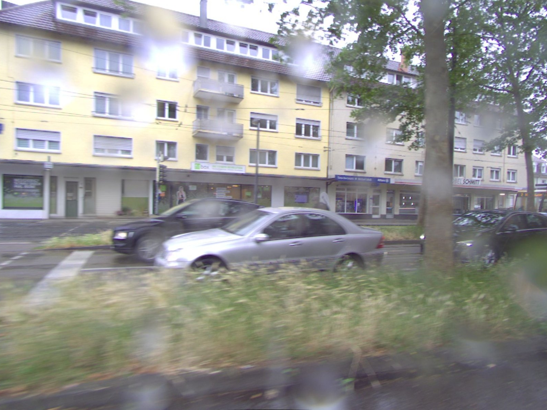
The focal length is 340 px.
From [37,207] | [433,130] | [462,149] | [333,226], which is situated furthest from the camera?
[462,149]

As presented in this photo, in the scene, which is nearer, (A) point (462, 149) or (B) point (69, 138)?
(B) point (69, 138)

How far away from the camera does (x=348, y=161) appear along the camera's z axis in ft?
100

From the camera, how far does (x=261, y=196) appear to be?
32450 mm

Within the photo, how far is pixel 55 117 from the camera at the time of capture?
21.4m

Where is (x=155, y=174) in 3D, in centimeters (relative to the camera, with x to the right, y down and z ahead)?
(-723, -179, 2065)

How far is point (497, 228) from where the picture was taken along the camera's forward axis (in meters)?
8.99

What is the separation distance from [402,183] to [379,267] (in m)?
29.9

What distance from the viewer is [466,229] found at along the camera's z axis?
4.78 m

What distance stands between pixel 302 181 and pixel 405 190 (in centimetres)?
1382

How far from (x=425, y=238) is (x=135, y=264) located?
19.1ft

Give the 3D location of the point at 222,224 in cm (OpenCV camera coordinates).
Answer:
(-106, 39, 704)

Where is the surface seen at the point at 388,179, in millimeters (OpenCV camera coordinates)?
(10567, -2220, 30850)

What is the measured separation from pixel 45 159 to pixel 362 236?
19.4m

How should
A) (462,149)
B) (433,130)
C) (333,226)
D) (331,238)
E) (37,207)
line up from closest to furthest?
(433,130) → (331,238) → (333,226) → (37,207) → (462,149)

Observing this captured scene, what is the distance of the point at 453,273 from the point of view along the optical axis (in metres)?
5.37

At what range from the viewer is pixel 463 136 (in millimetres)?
36025

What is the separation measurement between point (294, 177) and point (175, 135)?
395 inches

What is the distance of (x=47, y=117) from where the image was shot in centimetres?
2123

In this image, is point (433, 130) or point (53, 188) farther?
point (53, 188)

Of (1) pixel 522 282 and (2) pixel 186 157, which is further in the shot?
(2) pixel 186 157

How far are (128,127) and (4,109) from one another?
6924 mm

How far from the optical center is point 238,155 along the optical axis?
26.2 metres
